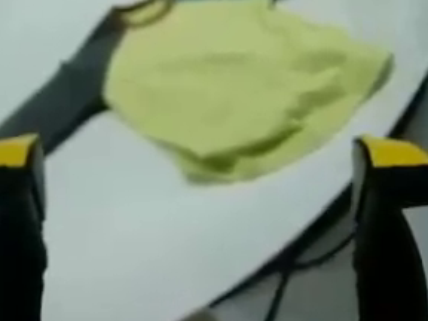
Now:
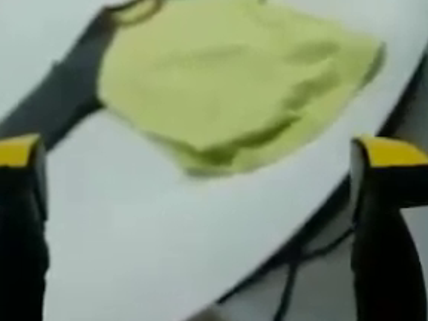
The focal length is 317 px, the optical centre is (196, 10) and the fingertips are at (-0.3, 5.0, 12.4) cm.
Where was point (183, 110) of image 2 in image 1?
[187, 116]
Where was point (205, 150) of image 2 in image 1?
[206, 157]
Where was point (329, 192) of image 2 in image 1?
[329, 201]
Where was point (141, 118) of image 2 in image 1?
[146, 121]
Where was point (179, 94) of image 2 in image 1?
[184, 99]
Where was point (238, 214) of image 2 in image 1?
[236, 221]
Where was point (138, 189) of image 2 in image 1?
[140, 192]
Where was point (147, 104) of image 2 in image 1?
[153, 108]
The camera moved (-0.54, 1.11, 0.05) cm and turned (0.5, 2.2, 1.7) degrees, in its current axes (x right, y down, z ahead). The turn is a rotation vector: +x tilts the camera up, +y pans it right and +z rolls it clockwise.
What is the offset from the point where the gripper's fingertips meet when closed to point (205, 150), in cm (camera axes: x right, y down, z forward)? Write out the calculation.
Same point in image 1: (206, 157)
Lens distortion: too large to triangulate
Depth by eye ≈ 29.7 cm
Right of the camera ≈ 0.9 cm
Down from the camera ≈ 14.1 cm
Offset = (right, down, depth) − fingertips = (0.9, 14.1, 29.7) − (-0.3, 5.0, 12.4) = (1.2, 9.1, 17.3) cm
Between the fingers? no
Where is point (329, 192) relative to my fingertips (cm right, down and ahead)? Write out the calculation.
Same point in image 1: (329, 201)
Lens distortion: too large to triangulate
Depth by eye ≈ 25.5 cm
Right of the camera ≈ 13.1 cm
Down from the camera ≈ 17.9 cm
Offset = (right, down, depth) − fingertips = (13.1, 17.9, 25.5) − (-0.3, 5.0, 12.4) = (13.4, 12.9, 13.1) cm
Between the fingers? no
